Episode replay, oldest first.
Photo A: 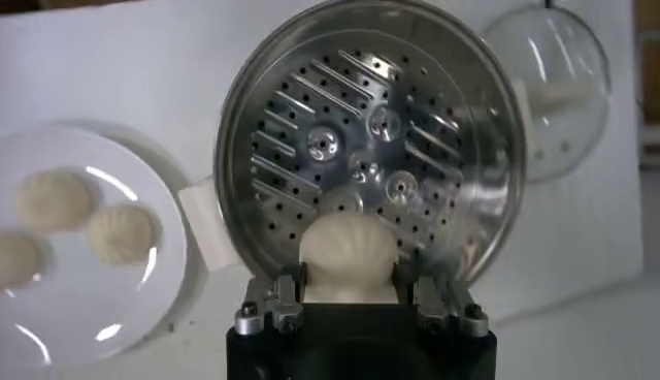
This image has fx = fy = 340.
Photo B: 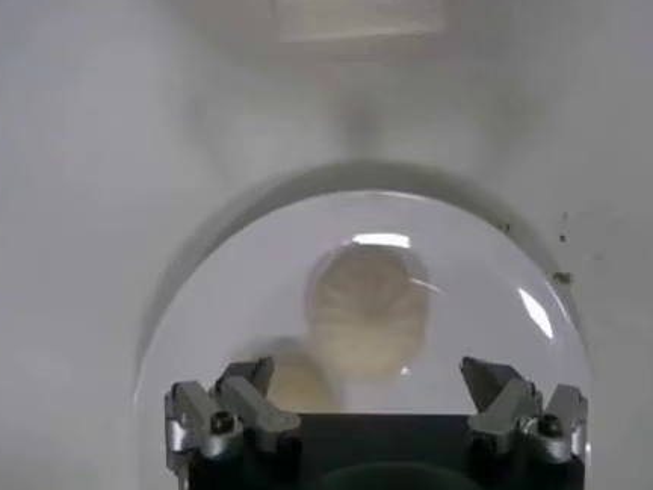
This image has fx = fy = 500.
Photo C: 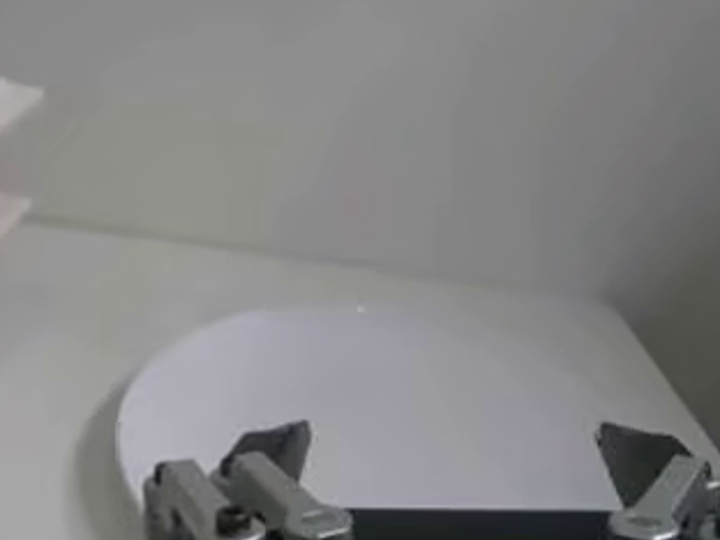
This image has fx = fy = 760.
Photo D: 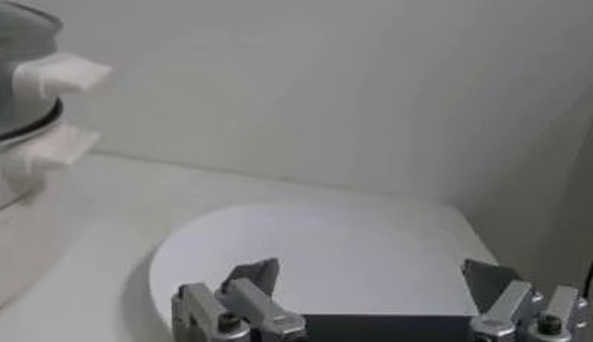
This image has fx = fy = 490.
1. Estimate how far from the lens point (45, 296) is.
44.1 centimetres
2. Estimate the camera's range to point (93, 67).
41.2 centimetres
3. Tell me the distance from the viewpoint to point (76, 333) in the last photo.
40.7 centimetres
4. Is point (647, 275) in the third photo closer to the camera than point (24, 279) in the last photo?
no
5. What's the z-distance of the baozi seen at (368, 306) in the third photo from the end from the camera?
34.1 centimetres
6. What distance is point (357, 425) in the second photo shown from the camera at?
16.1 centimetres
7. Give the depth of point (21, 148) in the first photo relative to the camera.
42.9 centimetres
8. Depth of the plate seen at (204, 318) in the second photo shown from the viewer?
33.0 centimetres
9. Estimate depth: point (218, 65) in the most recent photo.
71.0 centimetres
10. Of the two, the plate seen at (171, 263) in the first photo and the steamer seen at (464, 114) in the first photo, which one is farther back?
the plate
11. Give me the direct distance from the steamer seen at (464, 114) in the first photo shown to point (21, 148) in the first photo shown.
54.5 centimetres
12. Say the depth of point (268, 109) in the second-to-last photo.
69.2 centimetres
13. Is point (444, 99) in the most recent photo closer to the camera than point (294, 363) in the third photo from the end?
no
